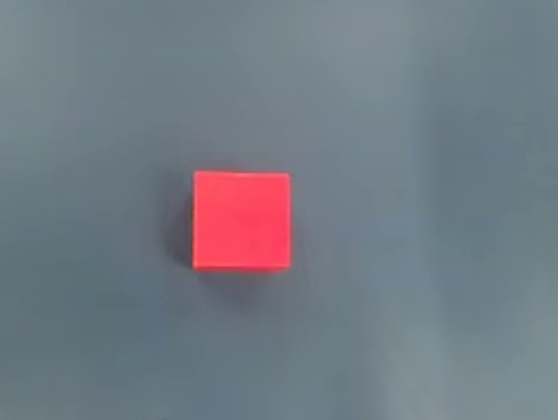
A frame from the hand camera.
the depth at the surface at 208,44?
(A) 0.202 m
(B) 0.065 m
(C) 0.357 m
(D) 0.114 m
(A)
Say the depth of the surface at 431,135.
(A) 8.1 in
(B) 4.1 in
(A)
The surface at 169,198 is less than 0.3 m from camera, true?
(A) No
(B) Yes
(B)
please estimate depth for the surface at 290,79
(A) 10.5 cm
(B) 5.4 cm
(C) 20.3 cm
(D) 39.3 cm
(C)
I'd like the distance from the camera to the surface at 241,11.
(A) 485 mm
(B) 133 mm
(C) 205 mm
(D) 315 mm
(C)
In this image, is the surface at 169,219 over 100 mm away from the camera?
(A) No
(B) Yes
(B)
